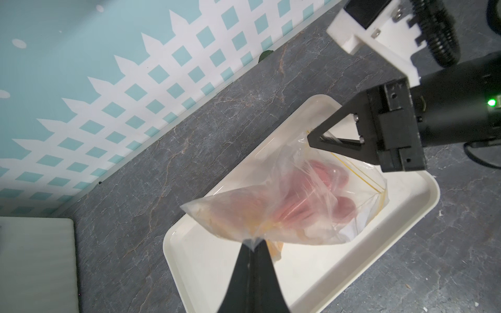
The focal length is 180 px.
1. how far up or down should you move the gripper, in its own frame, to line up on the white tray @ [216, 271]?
down 8 in
